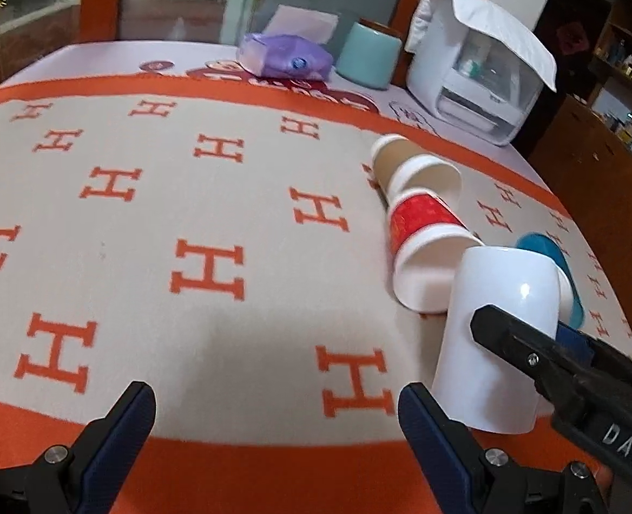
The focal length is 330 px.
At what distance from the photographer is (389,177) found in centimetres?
28.6

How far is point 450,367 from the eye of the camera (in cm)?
16.0

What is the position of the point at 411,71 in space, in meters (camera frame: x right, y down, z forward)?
(0.220, -0.411, 0.633)

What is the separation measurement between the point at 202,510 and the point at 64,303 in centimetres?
13.9

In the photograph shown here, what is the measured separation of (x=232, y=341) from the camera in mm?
176

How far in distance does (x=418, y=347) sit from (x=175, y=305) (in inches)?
6.29

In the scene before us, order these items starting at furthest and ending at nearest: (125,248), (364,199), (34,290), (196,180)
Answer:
1. (364,199)
2. (196,180)
3. (125,248)
4. (34,290)

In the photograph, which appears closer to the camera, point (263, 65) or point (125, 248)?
point (125, 248)

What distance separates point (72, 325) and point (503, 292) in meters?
0.229

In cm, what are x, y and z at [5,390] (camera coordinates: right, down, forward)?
(-16.2, 6.6, 10.6)

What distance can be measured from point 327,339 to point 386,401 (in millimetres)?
52

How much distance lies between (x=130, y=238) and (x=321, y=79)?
464mm

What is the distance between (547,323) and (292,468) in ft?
0.492

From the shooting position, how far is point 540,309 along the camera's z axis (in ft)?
0.457

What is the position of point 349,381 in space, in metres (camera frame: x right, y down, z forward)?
(0.020, 0.071, 0.182)

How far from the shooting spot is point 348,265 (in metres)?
0.243

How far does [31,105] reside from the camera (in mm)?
280

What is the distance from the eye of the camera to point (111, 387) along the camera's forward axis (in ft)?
0.441

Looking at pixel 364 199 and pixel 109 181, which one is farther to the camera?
pixel 364 199

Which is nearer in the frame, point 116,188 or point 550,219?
point 116,188

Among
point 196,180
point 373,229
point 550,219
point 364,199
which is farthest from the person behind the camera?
point 550,219

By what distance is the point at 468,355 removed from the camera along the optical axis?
15.1 cm

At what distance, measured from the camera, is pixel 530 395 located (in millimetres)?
135
